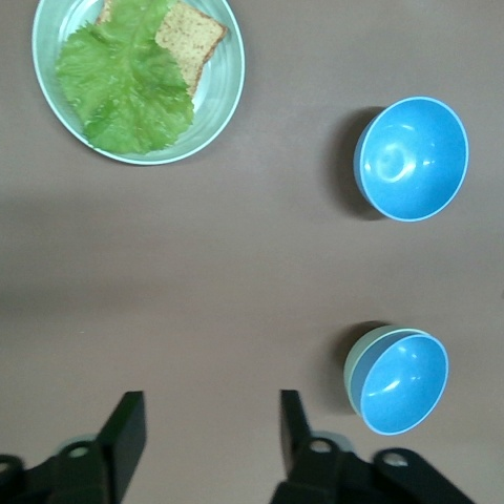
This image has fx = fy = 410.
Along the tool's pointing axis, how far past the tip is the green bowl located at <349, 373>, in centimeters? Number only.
33.3
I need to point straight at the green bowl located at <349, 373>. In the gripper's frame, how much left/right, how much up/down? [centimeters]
14.7 to the right; 11.3 down
